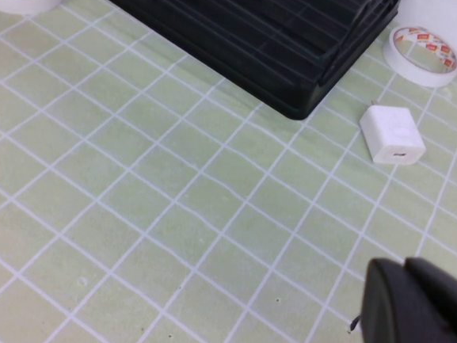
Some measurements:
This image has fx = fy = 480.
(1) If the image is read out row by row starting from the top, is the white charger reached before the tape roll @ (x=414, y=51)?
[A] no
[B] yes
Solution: [A]
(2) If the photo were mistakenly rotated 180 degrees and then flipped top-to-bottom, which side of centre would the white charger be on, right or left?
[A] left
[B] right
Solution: [A]
